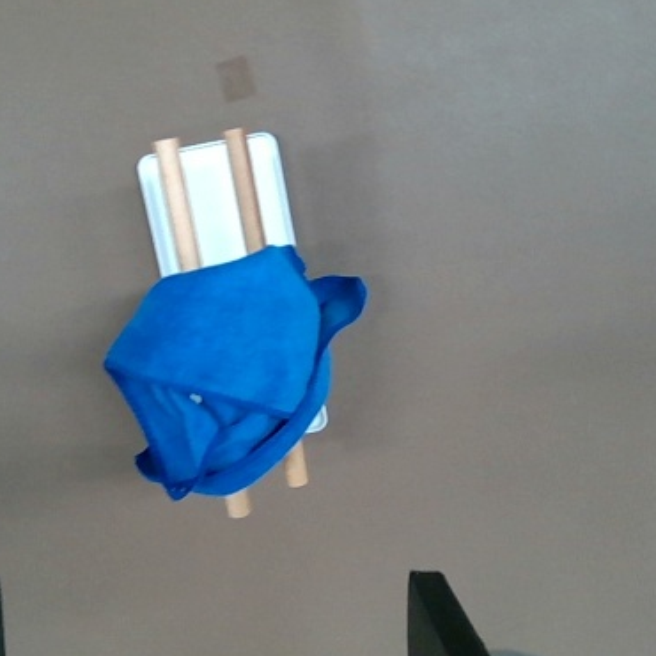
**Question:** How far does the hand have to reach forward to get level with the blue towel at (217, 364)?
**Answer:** approx. 25 centimeters

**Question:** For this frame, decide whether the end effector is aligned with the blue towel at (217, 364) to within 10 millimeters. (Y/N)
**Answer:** N

